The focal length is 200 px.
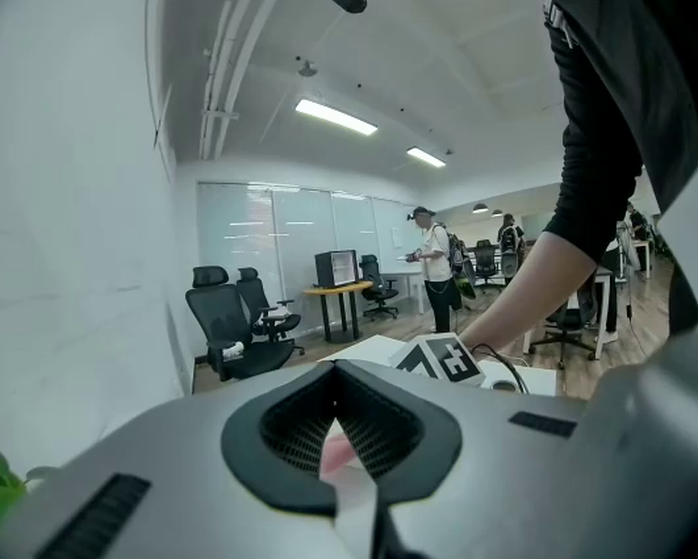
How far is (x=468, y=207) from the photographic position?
4.51 m

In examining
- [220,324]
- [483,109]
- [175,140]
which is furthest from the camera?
[483,109]

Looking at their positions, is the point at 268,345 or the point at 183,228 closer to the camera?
the point at 268,345

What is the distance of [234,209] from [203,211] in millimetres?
421

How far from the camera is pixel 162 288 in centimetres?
108.5

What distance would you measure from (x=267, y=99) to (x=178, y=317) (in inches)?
116.22

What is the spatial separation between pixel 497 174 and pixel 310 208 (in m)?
4.33

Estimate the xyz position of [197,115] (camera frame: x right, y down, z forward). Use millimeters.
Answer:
(-1881, -2082, 1600)

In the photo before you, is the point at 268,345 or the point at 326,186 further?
the point at 326,186

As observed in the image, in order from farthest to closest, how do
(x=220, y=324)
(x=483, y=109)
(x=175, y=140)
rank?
(x=483, y=109) > (x=175, y=140) > (x=220, y=324)

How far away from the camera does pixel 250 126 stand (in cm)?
228.6

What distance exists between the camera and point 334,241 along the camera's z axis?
11.109 feet

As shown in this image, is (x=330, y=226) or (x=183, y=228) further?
(x=330, y=226)

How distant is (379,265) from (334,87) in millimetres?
3249

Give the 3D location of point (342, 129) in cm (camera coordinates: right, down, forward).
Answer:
(-6.7, -266.3, 297.8)

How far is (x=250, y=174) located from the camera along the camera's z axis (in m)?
2.39

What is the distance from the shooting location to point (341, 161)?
3.48m

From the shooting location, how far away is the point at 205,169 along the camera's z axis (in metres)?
1.98

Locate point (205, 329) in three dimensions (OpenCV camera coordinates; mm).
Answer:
(-1059, 393, 1249)

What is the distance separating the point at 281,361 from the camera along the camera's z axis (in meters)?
1.33

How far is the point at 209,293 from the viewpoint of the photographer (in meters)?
1.39

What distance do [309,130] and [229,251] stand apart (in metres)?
2.47

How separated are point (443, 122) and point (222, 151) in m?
4.12
